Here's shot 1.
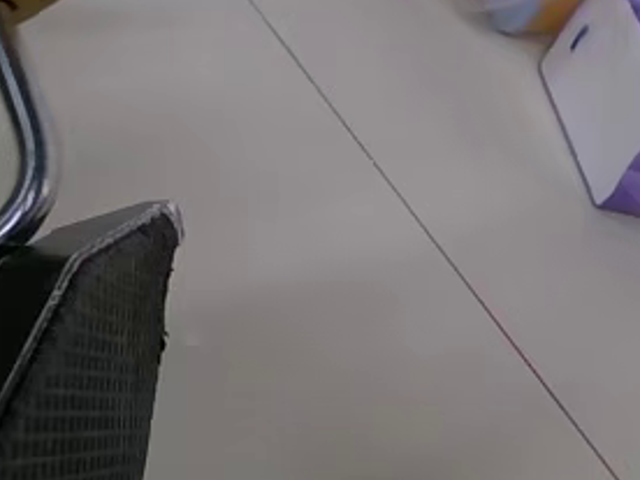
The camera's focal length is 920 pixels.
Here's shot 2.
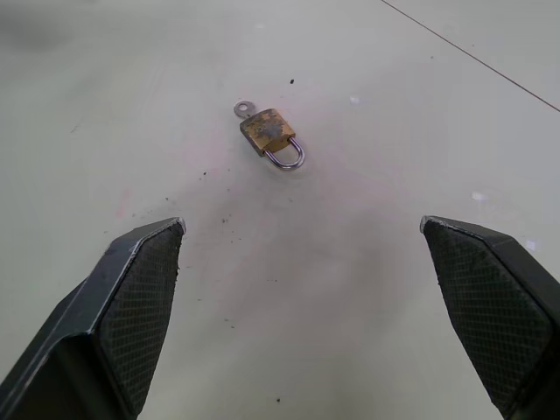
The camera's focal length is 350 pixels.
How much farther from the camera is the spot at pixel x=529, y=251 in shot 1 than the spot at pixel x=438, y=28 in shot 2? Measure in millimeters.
81 mm
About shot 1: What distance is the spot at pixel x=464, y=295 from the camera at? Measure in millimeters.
313 mm
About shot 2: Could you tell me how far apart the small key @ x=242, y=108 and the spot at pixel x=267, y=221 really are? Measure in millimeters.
81 mm
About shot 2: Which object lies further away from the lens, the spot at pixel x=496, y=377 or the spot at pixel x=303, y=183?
the spot at pixel x=303, y=183
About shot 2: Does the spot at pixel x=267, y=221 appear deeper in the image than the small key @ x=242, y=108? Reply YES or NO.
NO
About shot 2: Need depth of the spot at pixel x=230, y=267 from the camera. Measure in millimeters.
158 mm
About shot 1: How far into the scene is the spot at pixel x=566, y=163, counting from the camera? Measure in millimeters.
396 mm
